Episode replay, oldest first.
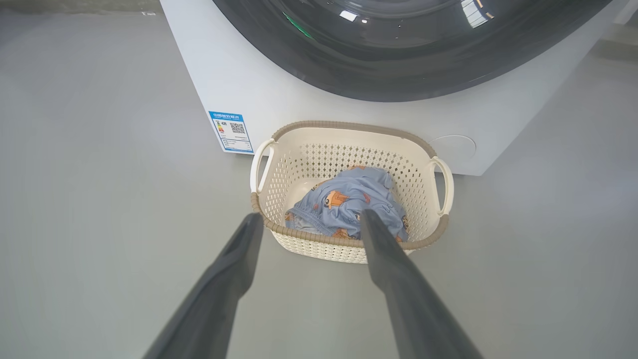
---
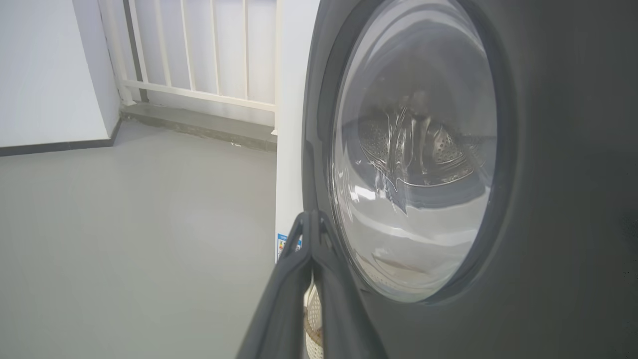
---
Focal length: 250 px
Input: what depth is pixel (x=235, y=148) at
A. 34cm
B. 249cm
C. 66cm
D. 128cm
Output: D. 128cm
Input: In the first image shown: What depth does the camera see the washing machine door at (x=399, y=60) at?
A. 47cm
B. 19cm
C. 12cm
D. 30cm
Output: D. 30cm
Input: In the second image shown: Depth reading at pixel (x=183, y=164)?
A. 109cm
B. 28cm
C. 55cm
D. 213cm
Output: A. 109cm
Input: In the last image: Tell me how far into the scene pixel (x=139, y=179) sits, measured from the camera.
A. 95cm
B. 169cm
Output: A. 95cm
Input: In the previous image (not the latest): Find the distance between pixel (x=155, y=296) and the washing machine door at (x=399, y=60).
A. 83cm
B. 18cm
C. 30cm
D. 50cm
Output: D. 50cm
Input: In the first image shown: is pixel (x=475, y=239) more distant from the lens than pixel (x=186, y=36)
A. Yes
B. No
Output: A. Yes
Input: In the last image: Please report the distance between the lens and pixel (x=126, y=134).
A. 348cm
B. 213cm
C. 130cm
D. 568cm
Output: C. 130cm
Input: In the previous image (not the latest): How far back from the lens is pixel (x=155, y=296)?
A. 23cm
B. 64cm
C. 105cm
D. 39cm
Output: D. 39cm
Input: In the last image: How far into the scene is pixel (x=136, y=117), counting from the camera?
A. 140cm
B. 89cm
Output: A. 140cm
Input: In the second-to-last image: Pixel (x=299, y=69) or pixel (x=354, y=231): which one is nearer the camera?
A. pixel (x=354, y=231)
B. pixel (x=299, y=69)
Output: B. pixel (x=299, y=69)
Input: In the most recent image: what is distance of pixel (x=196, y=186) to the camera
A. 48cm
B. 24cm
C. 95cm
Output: C. 95cm
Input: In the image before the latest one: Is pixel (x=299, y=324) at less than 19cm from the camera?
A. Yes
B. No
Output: B. No
